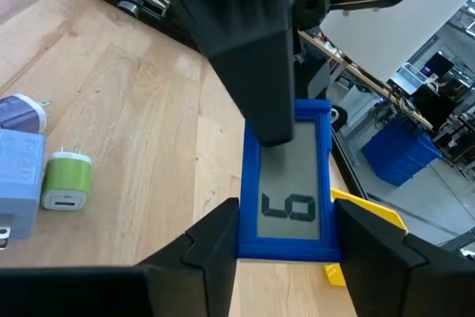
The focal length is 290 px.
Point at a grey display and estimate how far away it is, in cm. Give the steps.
Location: (288, 194)
Opposite edges: (259, 180), (317, 180)
Span in the image = 317 − 259 = 58 px
Actual span ≈ 2.1 cm
Depth = focal length × actual span / span in the image = 290 × 2.1 / 58 = 10.5 cm
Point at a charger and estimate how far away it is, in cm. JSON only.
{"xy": [7, 199], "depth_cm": 16.3}
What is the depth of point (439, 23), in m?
0.441
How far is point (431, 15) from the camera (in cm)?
43.2
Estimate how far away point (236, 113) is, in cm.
48.7
